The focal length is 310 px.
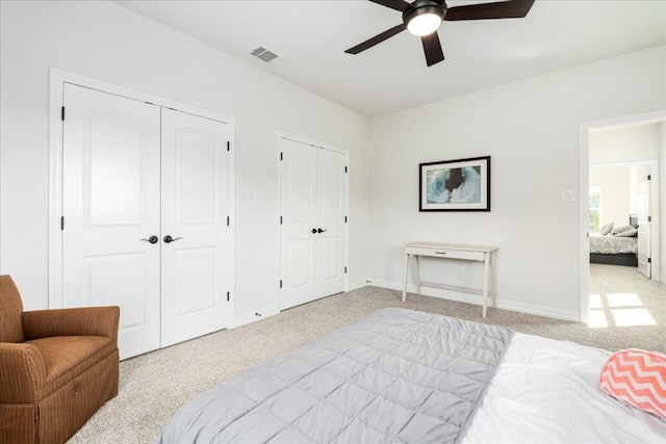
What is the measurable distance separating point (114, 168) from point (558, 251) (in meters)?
4.46

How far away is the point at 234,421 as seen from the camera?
0.87m

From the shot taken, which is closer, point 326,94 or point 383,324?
point 383,324

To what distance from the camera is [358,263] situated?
4914 millimetres

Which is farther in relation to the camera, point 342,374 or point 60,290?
point 60,290

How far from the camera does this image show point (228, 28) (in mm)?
2688

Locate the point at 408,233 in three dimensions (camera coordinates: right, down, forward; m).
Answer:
(1.15, 0.17, 4.65)

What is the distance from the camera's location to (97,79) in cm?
232

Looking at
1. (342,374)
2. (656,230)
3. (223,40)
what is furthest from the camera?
(656,230)

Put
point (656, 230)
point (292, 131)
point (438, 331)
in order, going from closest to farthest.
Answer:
point (438, 331) < point (292, 131) < point (656, 230)

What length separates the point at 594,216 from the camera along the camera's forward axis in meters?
9.06

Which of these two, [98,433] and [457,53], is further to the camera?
[457,53]

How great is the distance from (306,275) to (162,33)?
295 centimetres

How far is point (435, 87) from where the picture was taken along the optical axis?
3.88 meters

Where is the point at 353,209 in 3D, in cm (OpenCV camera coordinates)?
(32, -19, 478)

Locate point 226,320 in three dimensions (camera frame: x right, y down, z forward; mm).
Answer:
(-1088, 1008, 3123)

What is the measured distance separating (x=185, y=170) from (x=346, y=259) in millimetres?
2633

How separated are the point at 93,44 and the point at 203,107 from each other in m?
0.88

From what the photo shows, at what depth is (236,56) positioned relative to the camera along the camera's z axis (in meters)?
3.17

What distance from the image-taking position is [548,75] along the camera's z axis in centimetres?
349

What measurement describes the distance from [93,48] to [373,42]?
2.10 meters

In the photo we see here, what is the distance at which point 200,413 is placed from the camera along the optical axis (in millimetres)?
921

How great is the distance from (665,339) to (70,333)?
4682 millimetres
